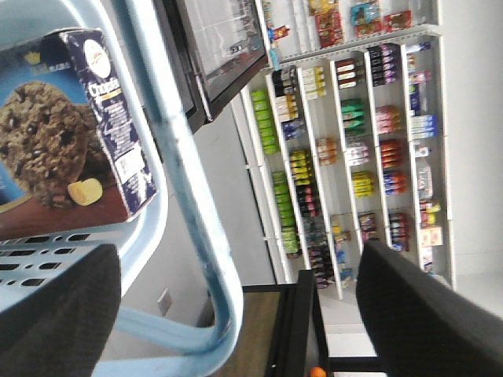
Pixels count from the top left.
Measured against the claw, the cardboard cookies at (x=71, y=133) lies left.
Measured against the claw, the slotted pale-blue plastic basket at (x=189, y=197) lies left.
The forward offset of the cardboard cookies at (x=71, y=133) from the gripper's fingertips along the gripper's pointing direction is 13 cm.
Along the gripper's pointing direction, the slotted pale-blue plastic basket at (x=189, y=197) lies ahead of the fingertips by 3 cm.
